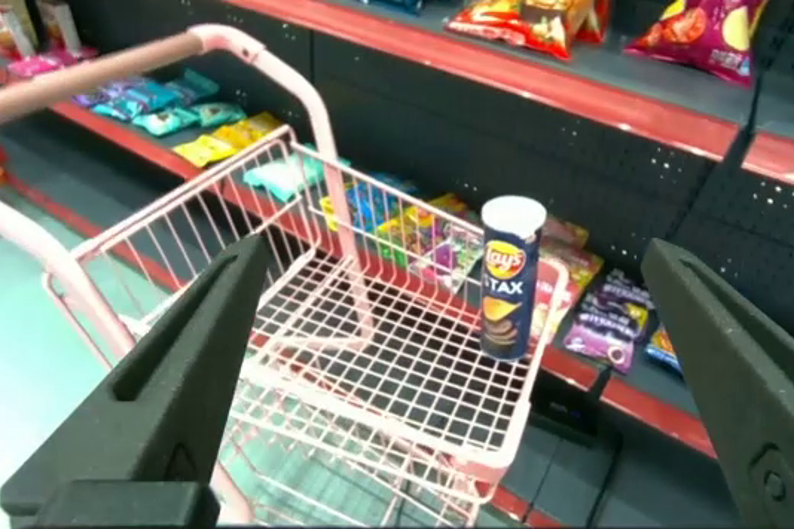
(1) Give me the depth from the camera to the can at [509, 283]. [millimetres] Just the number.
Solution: 547
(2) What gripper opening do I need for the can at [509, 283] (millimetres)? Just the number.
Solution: 62
